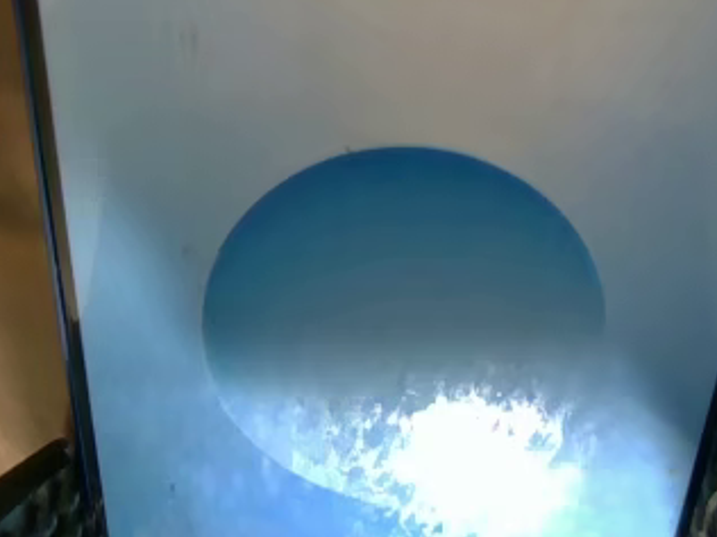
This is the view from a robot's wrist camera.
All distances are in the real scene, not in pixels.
[request] Kindly provide the distance between point (495, 497) and point (622, 173).
[reply] Between point (495, 497) and point (622, 173), the distance is 41 mm.
[request] Tell me the distance from the camera to point (620, 304).
[reply] Looking through the camera, point (620, 304) is about 74 mm away.
[request] Please compute the straight-line distance between point (246, 404) and point (511, 504).
[reply] As the crow flies, point (246, 404) to point (511, 504) is 33 mm.
[request] What is the depth value of point (511, 504)?
[reply] Point (511, 504) sits 86 mm from the camera.
[request] What distance separates point (246, 404) from the camera?
[reply] The depth at point (246, 404) is 82 mm.
[request] Is point (495, 497) nearer than 140 mm to the camera or not? (yes/no)
[reply] Yes.
